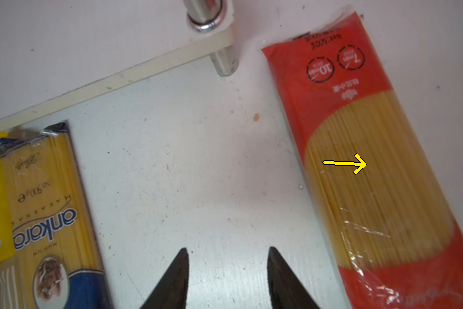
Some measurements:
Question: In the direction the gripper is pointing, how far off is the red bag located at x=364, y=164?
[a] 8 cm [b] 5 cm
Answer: b

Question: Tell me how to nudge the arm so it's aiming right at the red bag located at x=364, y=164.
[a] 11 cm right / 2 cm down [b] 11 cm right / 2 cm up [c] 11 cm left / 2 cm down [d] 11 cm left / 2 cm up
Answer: b

